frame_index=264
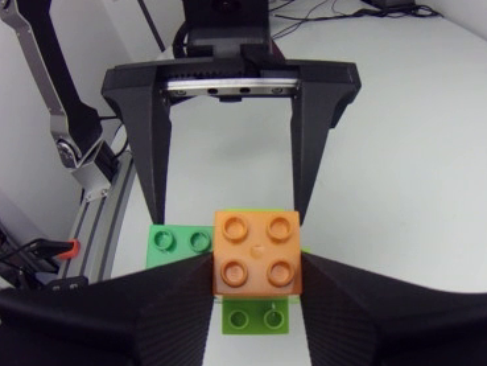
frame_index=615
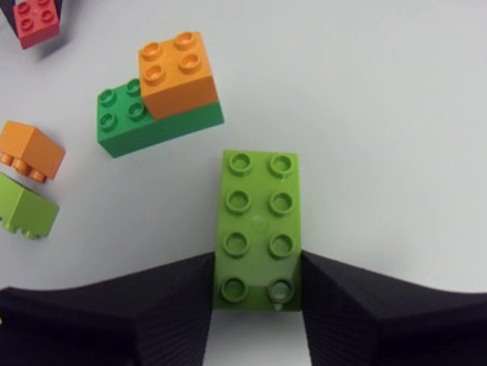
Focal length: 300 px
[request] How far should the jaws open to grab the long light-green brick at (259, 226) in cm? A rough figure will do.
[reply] Looks like 3 centimeters.
